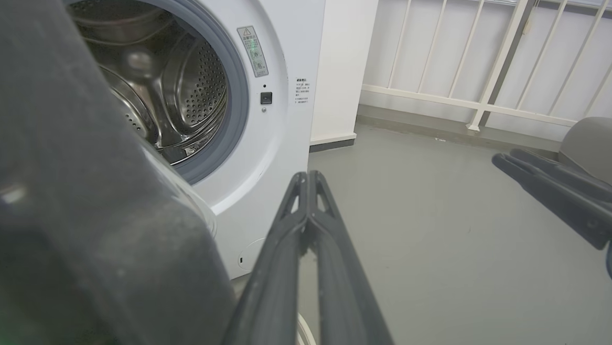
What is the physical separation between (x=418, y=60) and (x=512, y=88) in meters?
0.559

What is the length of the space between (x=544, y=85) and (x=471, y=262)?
3.987ft

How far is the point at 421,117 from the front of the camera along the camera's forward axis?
1.739 m

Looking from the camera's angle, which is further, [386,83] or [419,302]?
[386,83]

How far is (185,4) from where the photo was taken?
0.347 m

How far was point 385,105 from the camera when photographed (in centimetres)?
188.3

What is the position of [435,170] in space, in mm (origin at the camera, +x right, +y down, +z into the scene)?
(656, -11, 1284)

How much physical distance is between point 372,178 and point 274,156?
750 mm

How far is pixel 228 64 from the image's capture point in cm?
41.6

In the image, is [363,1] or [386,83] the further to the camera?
[386,83]

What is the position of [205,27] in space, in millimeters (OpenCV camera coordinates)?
(-148, -215, 373)

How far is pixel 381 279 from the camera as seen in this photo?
2.386 ft

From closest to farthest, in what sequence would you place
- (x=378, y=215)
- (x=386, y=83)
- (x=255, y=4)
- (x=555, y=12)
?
(x=255, y=4), (x=378, y=215), (x=555, y=12), (x=386, y=83)

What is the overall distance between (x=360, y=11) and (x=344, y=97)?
15.11 inches

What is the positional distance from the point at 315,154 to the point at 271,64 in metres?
0.882

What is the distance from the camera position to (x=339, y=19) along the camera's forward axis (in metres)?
1.051

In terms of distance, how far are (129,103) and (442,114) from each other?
173.0 centimetres

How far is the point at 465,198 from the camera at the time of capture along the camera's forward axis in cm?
109.1

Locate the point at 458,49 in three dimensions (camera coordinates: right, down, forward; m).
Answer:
(0.904, -0.728, 1.453)

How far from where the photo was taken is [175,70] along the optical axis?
70.5 cm

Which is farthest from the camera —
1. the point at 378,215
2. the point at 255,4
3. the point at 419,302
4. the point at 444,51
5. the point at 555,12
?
the point at 444,51

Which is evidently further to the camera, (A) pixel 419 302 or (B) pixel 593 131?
(B) pixel 593 131

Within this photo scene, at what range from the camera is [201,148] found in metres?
0.497
